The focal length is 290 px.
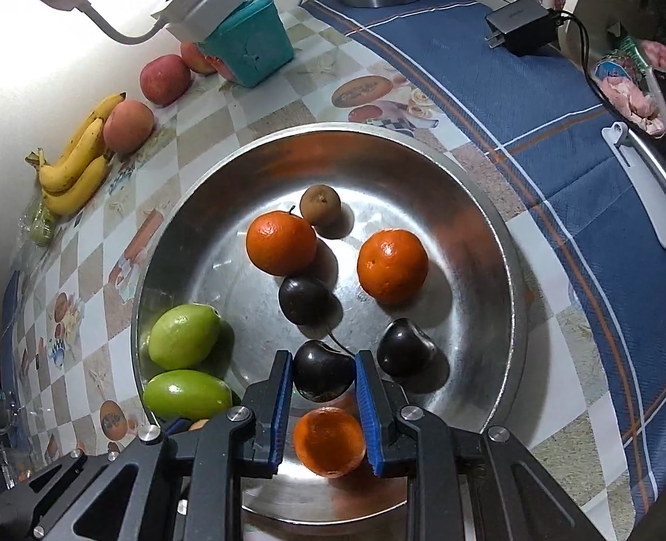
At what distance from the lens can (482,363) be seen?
11.9 cm

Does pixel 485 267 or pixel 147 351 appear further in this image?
pixel 147 351

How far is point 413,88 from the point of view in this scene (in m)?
0.196

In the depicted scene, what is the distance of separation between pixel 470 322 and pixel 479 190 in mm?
66

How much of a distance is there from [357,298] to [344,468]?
0.297ft

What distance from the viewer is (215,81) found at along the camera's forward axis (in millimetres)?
286

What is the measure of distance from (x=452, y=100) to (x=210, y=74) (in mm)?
307

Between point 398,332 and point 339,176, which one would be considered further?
point 339,176

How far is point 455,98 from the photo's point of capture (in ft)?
0.604

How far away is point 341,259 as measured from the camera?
0.560 ft

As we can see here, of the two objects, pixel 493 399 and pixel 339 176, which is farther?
pixel 339 176

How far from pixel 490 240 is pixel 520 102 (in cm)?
15.2

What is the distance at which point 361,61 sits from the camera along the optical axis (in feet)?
0.729

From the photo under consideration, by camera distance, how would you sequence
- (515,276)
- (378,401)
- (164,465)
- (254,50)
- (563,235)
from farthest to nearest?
(254,50) > (563,235) > (515,276) > (378,401) > (164,465)

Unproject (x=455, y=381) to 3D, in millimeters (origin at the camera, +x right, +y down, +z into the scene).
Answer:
(62, 55, 130)

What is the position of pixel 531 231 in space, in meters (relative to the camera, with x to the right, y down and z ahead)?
(0.117, -0.024, 0.142)

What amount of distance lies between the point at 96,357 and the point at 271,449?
26.9 cm

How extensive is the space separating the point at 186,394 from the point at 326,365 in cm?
8.7

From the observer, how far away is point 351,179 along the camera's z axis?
17.7 centimetres

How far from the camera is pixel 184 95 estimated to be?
11.84 inches

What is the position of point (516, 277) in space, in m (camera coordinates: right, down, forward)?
(0.081, 0.002, 0.111)

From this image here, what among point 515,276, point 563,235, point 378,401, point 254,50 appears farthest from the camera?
point 254,50

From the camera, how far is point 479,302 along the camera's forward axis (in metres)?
0.131
